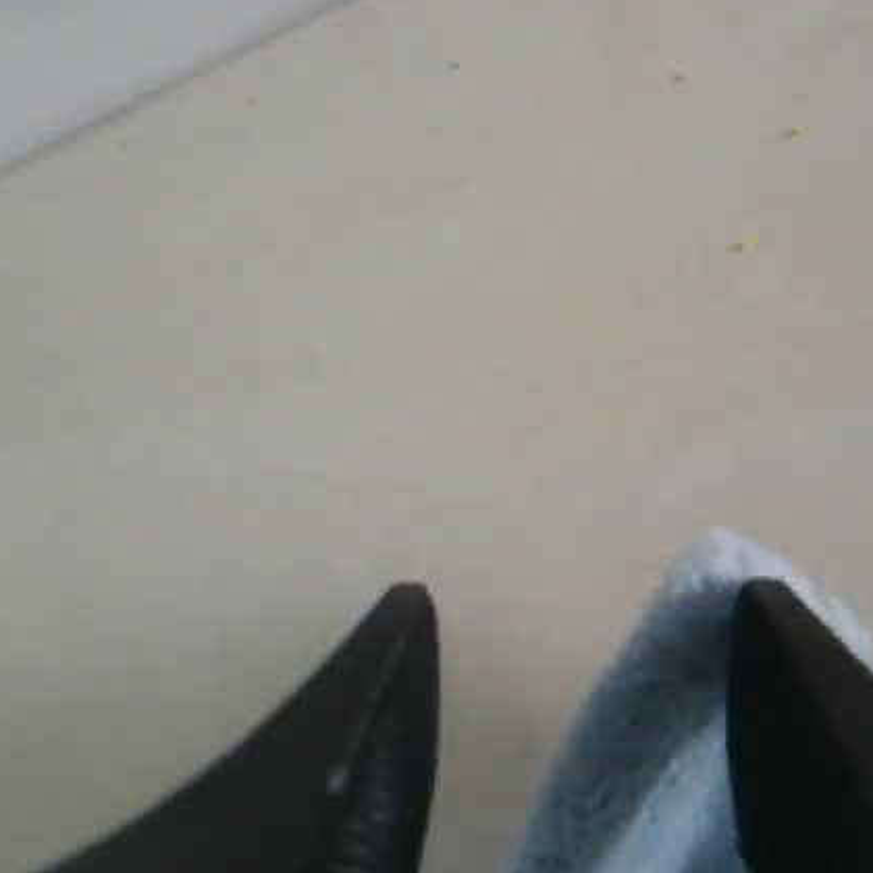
the cloth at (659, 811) relative to the jaws, all three axes please
In centimetres, please. Answer in JSON. Use signs: + is right and up and forward. -> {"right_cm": 0.9, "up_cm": -2.1, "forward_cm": -0.3}
